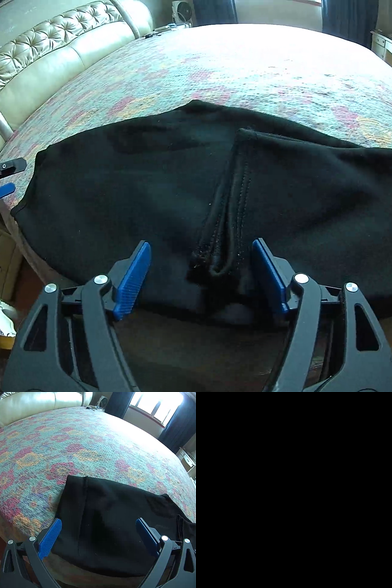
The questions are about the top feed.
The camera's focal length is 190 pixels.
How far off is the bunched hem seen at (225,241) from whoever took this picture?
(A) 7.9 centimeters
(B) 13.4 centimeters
(B)
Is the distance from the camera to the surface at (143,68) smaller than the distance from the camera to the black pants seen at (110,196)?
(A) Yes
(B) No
(B)
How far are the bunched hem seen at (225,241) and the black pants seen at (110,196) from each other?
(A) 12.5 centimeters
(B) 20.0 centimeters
(A)
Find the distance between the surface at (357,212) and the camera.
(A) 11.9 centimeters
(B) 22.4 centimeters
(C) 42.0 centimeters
(A)
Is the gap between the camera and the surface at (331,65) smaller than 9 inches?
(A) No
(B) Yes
(A)
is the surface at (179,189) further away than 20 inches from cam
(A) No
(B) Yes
(A)
